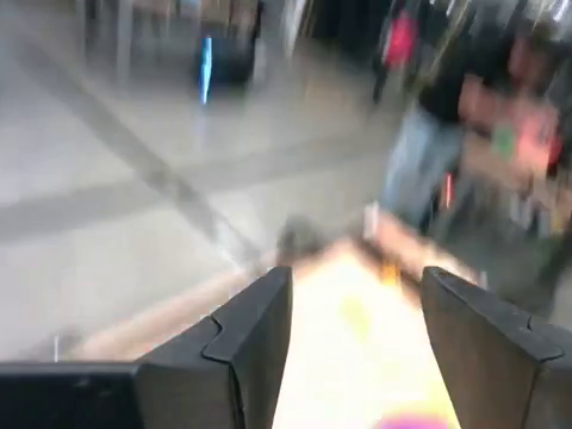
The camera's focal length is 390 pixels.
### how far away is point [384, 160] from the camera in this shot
359.3 centimeters.

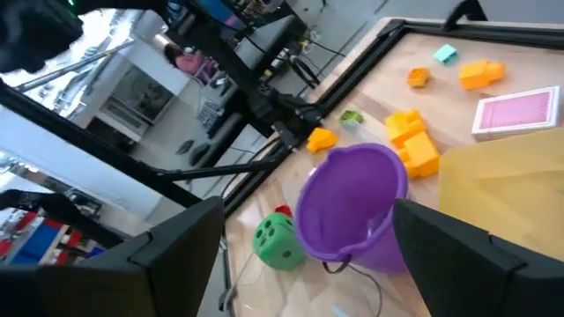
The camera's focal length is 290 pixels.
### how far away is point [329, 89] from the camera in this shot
81.4 centimeters.

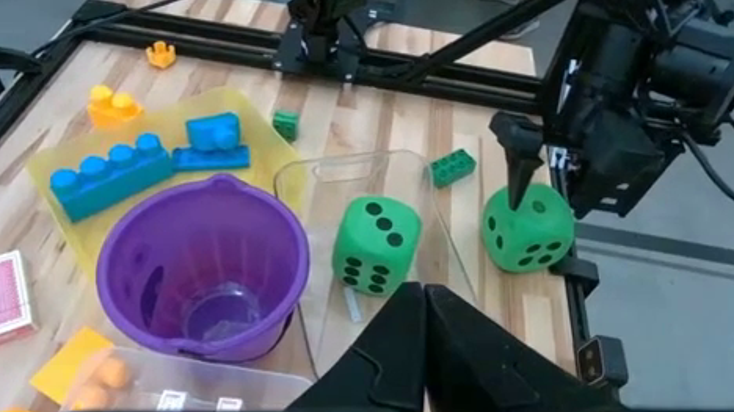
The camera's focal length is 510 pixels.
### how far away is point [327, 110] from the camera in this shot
75.3 centimeters.

